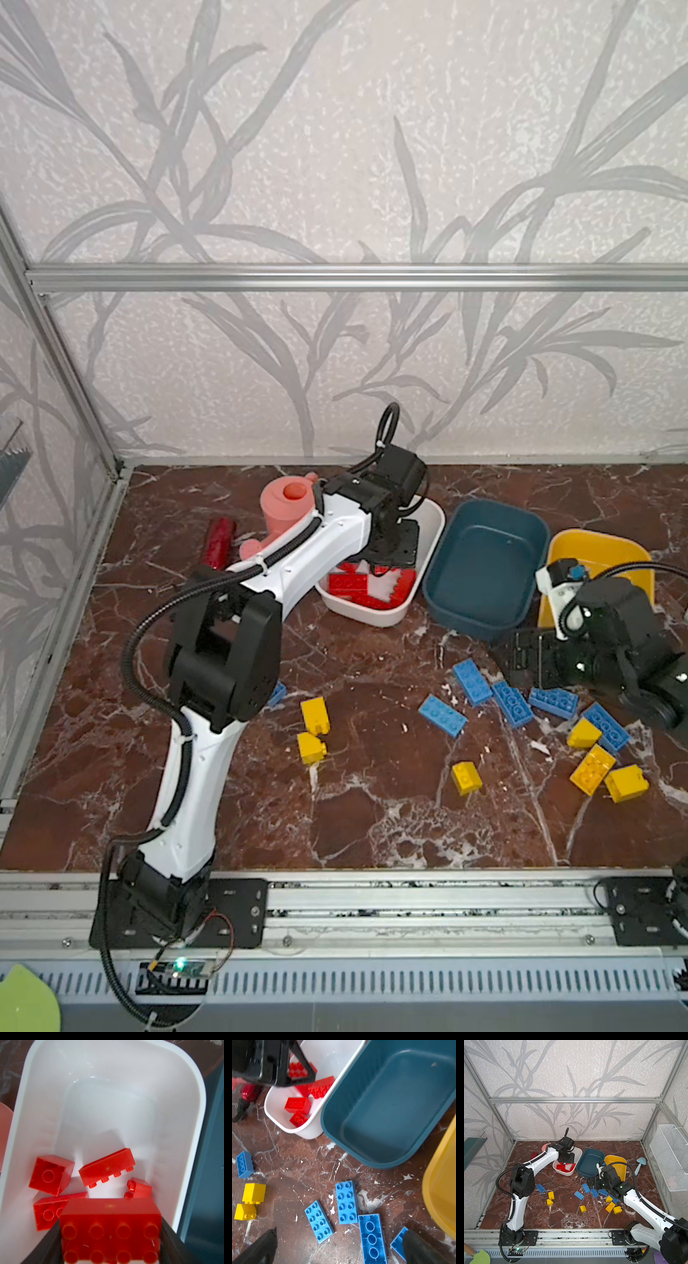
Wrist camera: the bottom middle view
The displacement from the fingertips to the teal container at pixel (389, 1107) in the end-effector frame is 101 mm right, 55 mm up and 205 mm forward.
